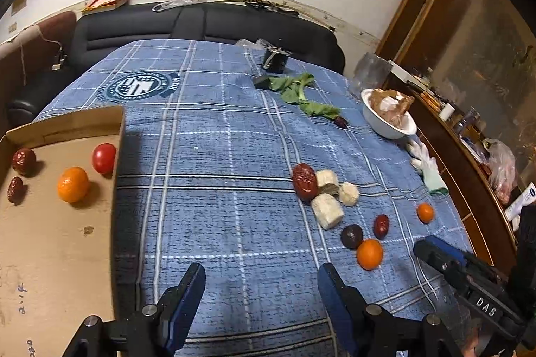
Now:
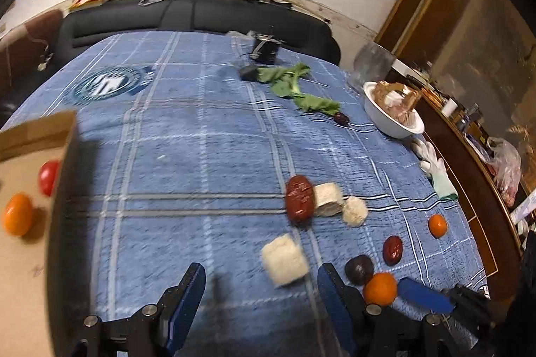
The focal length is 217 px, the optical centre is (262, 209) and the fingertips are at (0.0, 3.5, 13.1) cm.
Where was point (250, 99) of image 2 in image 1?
[264, 104]
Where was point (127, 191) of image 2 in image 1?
[170, 171]
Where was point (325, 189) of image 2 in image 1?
[324, 174]
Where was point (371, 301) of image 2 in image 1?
[361, 263]
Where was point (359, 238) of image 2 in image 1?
[352, 214]
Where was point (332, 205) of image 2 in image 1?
[330, 186]
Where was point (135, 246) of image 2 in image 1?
[179, 211]
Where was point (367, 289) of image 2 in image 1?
[358, 251]
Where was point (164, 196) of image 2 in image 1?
[200, 176]
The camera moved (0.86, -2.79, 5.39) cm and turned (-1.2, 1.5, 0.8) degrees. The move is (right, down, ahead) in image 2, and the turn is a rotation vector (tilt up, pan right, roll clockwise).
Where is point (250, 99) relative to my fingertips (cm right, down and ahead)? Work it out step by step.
Same point in image 1: (264, 104)
Lens distortion: small
Without the rotation = (264, 104) rotated by (1.2, -1.5, -0.8) degrees = (257, 98)
Shift in x = 257 - 250 = 7 px, too small to triangulate
Estimated depth ≈ 26.9 cm
Right of the camera ≈ -1.6 cm
Down from the camera ≈ -15.2 cm
Offset = (right, down, depth) - fingertips = (-1.6, -15.2, 26.9) - (0.0, 3.5, 13.1) = (-1.6, -18.7, 13.8) cm
If I closed now, would that point be between the fingertips? no
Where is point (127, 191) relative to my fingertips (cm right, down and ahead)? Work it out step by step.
Same point in image 1: (170, 171)
Lens distortion: too large to triangulate
Estimated depth ≈ 15.1 cm
Right of the camera ≈ -10.9 cm
Down from the camera ≈ -1.5 cm
Offset = (right, down, depth) - fingertips = (-10.9, -1.5, 15.1) - (0.0, 3.5, 13.1) = (-10.9, -5.0, 2.0) cm
If I closed now, would that point be between the fingertips? no
